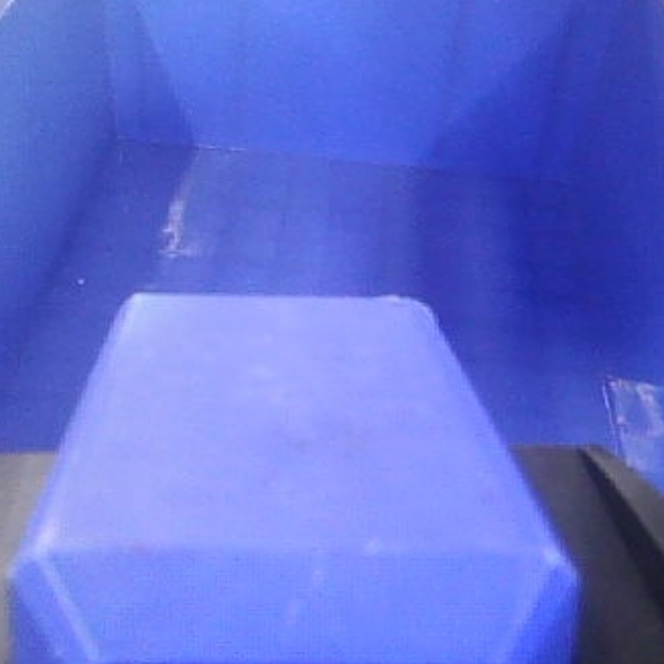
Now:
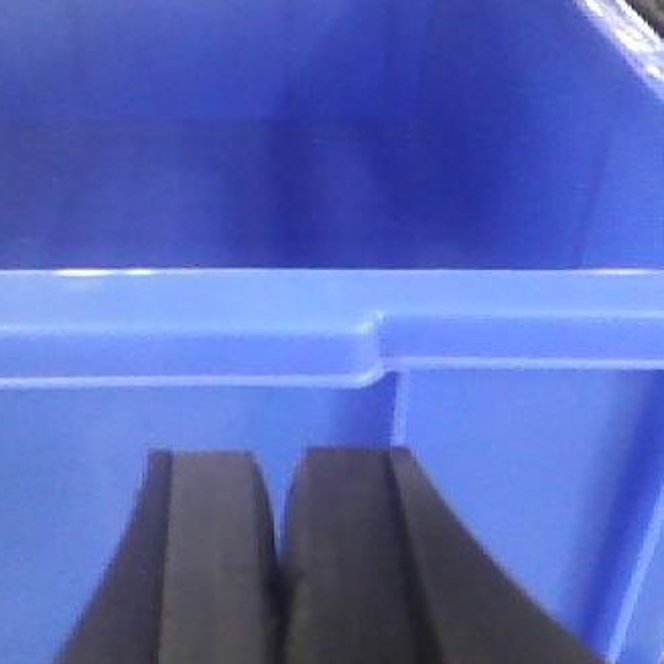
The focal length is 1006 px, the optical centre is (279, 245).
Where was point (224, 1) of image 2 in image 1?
[387, 53]
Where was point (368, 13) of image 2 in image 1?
[532, 77]
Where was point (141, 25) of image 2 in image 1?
[302, 69]
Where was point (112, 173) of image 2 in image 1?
[260, 218]
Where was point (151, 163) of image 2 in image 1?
[298, 210]
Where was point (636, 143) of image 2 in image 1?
out of view
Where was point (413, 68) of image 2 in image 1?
[570, 133]
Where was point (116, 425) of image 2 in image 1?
out of view
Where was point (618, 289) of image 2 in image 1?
out of view
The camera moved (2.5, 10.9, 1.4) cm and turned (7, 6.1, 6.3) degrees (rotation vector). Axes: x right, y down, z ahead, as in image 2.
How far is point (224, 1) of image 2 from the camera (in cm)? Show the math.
Same point in image 1: (387, 53)
Lens distortion: small
Corrected for the turn = (387, 53) rotated by (-7, -6.1, -6.3) degrees = (264, 174)
Parallax in y = 174 - 1 = 173 px
Pixels from centre = 174 - 245 = -71 px
Depth = (focal length * move down - pixels from centre * move ahead) / parallax = (1006 * 10.9 - (-71) * 1.4) / 173 = (10965.4 - (-99.4)) / 173 = 11064.8 / 173 = 64.0 cm
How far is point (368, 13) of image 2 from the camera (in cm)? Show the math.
Same point in image 1: (532, 77)
Lens distortion: small
Corrected for the turn = (532, 77) rotated by (-7, -6.1, -6.3) degrees = (406, 183)
Parallax in y = 183 - 13 = 170 px
Pixels from centre = 183 - 245 = -62 px
Depth = (focal length * move down - pixels from centre * move ahead) / parallax = (1006 * 10.9 - (-62) * 1.4) / 170 = (10965.4 - (-86.8)) / 170 = 11052.2 / 170 = 65.0 cm
